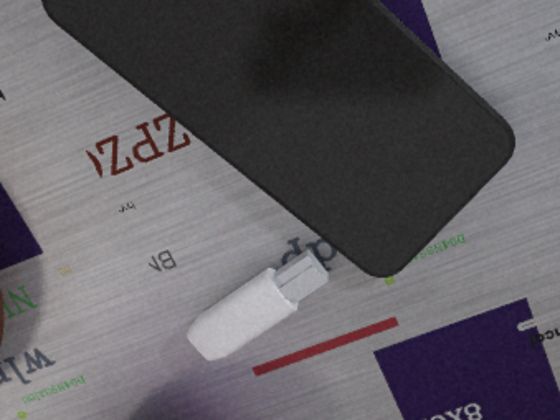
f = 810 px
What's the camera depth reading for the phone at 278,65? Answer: Looks like 25.2cm.
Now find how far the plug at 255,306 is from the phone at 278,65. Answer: I'd say 8.1cm.
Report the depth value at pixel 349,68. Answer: 25.0cm from the camera.
